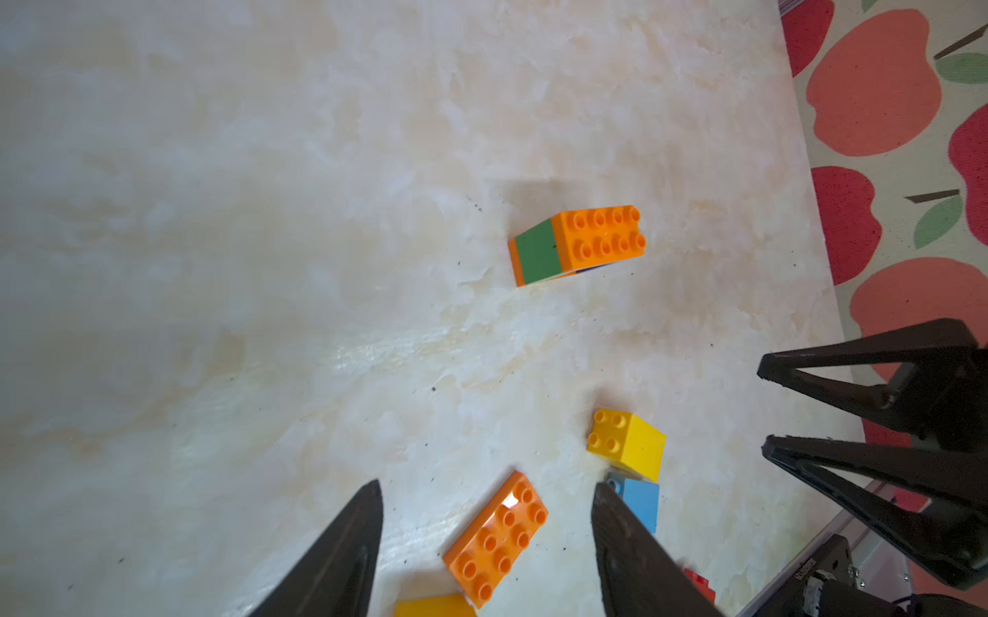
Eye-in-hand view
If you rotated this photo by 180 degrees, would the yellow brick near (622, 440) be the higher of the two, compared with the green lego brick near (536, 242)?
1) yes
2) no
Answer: 1
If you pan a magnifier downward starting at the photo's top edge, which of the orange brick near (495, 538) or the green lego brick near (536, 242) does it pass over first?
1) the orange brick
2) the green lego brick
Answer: 2
